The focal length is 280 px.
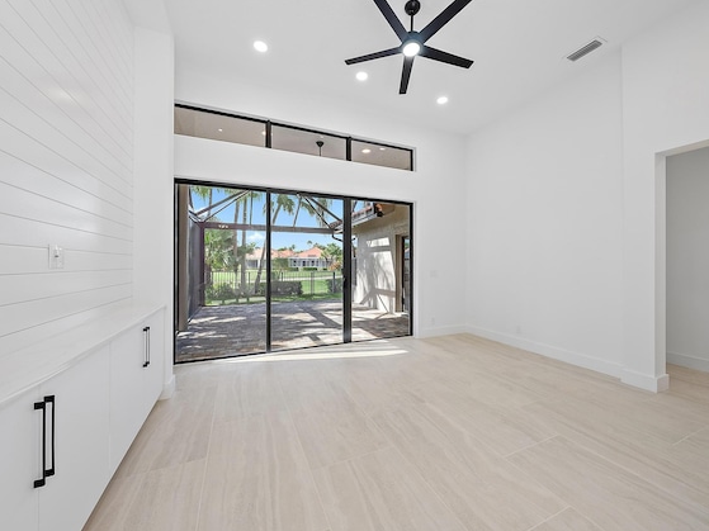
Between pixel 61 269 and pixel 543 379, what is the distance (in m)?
4.34

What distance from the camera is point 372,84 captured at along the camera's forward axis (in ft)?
12.9

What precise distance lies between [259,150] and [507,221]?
13.1ft

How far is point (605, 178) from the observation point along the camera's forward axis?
3414mm

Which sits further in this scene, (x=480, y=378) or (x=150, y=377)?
(x=480, y=378)

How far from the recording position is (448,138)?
5.33 meters

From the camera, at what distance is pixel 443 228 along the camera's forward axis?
5.24 meters

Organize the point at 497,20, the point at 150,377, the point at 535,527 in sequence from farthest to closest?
the point at 497,20
the point at 150,377
the point at 535,527

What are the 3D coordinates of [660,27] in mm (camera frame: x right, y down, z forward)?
(3095, -2413, 2885)

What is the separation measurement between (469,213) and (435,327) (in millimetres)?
2244

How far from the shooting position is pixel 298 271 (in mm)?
4342

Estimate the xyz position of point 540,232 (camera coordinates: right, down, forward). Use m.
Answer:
(2.74, -0.48, 4.17)

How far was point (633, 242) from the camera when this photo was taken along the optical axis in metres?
3.08

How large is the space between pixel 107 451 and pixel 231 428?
2.82 feet

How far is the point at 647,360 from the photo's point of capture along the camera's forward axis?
294 centimetres

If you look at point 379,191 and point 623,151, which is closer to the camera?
point 623,151

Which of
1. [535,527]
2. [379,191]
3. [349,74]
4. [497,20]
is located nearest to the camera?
[535,527]

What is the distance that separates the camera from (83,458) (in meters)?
1.27

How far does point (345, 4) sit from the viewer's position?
2.74 m

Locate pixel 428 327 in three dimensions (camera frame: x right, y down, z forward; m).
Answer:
(1.31, 1.11, 5.03)

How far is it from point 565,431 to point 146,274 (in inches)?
154

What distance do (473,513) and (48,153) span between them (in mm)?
2993

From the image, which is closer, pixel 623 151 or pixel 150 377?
pixel 150 377
